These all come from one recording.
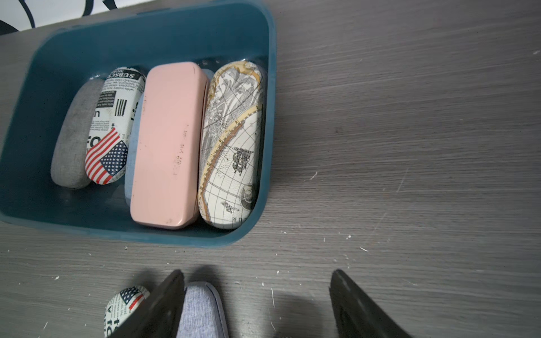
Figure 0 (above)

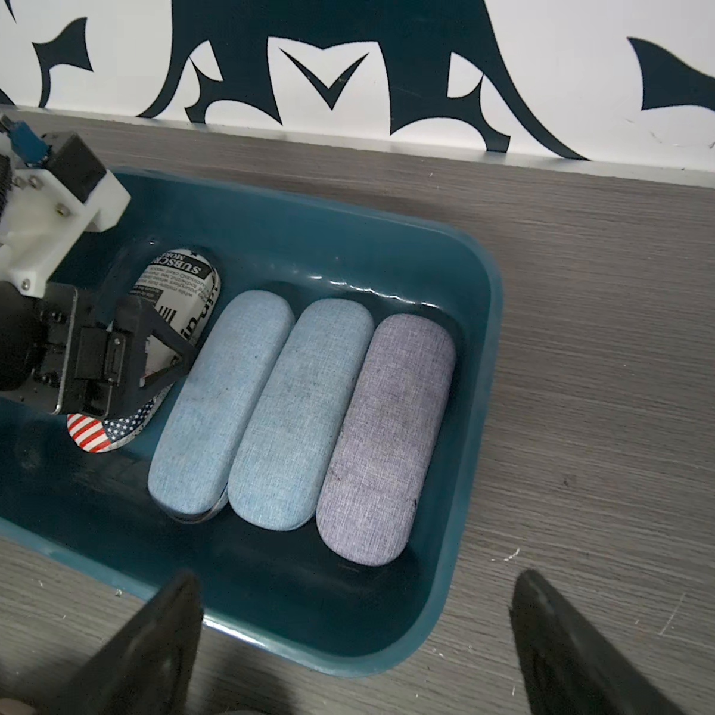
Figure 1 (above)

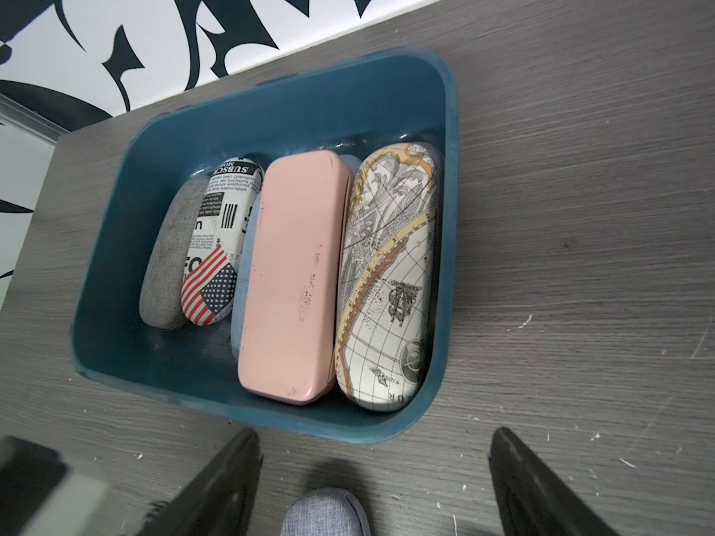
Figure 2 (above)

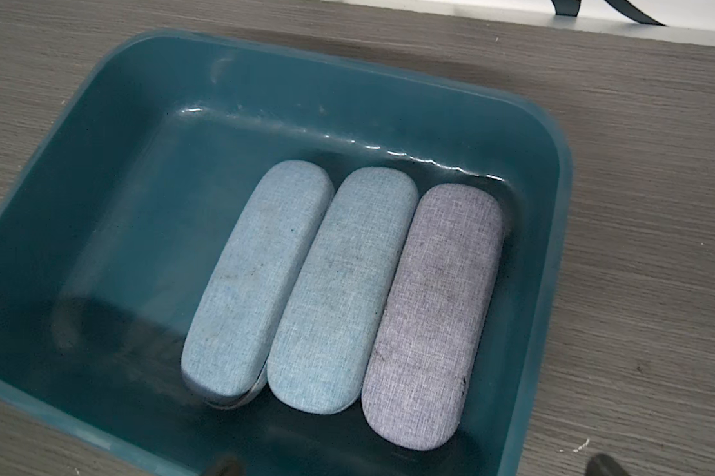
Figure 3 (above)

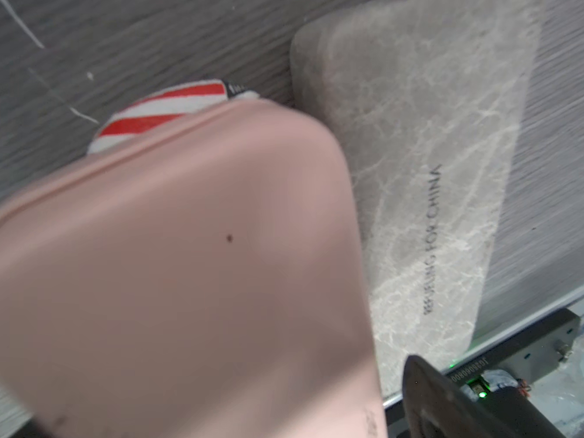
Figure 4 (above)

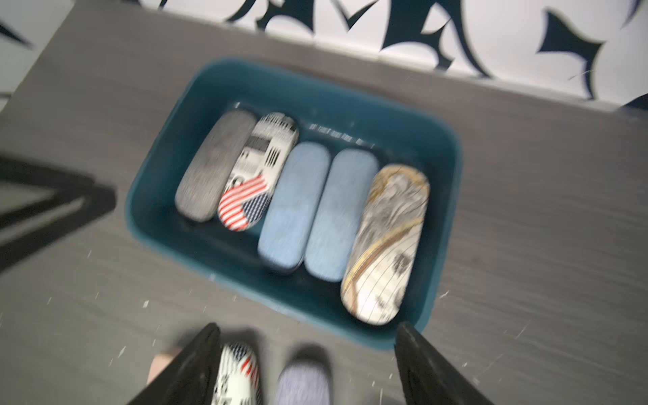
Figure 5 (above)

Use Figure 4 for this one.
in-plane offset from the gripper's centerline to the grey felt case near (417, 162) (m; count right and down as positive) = [0.049, -0.060]
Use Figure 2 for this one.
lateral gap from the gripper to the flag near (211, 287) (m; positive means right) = -0.155
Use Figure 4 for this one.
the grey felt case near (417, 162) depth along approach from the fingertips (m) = 0.023
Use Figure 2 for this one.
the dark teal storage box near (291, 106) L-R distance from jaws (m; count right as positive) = -0.082
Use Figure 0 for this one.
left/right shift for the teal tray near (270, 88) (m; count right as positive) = 0.008
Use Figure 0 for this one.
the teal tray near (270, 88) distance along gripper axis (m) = 0.132
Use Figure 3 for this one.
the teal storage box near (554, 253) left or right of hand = right
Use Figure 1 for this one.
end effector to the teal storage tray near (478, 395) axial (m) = 0.130
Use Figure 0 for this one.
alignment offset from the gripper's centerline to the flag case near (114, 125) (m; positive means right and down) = [-0.198, -0.025]
